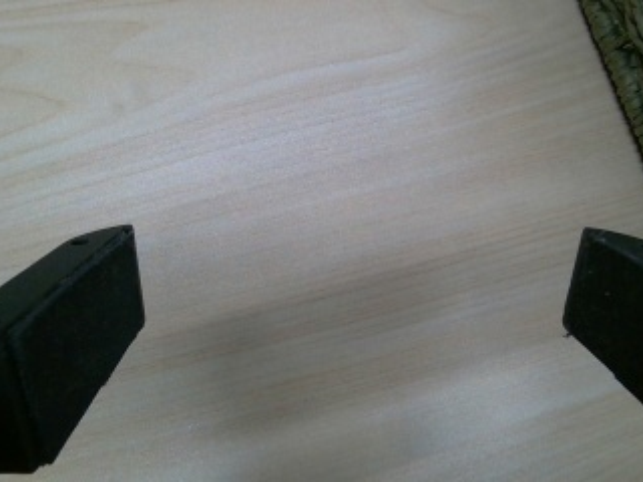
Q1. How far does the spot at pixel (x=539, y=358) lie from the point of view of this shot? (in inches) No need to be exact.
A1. It's roughly 5 in from the lens.

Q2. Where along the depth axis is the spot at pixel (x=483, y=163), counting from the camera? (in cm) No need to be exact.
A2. The depth is 15 cm.

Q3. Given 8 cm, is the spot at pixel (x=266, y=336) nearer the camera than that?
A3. No

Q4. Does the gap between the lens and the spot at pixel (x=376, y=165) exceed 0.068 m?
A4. Yes

